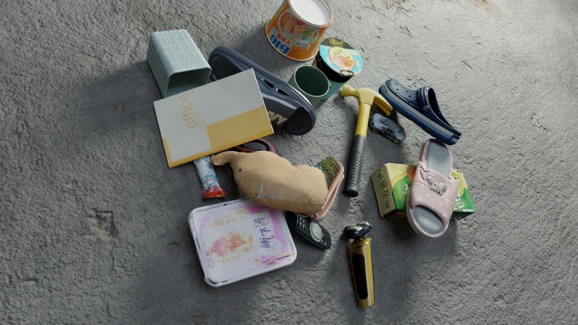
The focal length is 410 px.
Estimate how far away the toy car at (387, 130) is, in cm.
104.5
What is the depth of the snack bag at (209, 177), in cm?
78.3
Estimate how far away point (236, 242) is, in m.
0.70
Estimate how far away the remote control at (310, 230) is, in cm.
80.4
